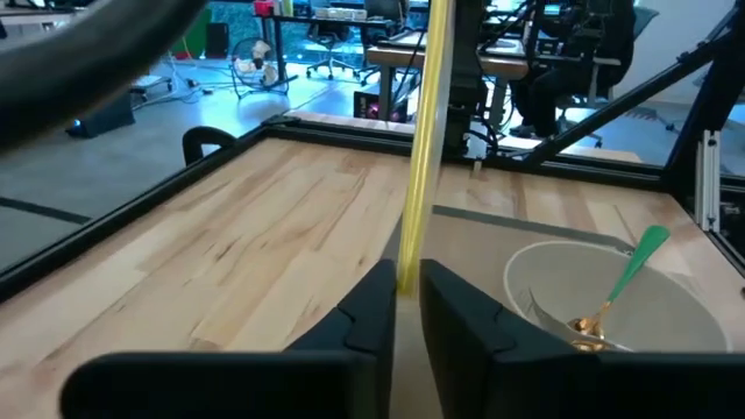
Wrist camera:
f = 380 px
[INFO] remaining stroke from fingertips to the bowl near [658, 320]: 15.7 centimeters
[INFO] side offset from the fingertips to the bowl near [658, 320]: 21.7 centimeters right
